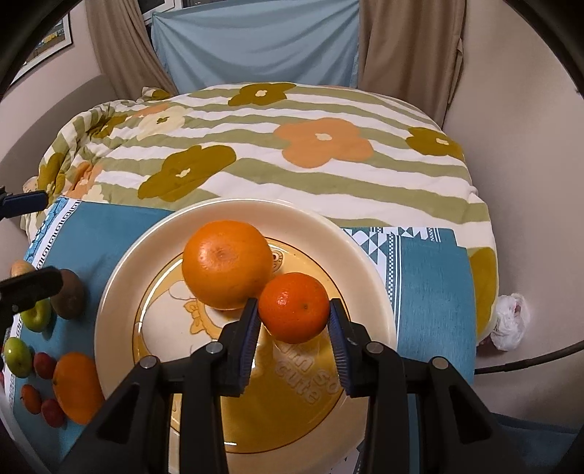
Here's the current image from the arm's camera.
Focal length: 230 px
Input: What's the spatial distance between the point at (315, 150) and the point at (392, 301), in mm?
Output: Roughly 509 mm in a straight line.
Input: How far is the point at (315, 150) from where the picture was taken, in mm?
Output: Estimated at 559 mm.
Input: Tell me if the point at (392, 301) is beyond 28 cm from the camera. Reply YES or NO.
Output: NO
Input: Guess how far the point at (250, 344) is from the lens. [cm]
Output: Somewhere near 8.7 cm.
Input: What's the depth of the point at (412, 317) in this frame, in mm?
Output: It's 141 mm away.
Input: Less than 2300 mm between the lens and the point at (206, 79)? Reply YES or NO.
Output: YES
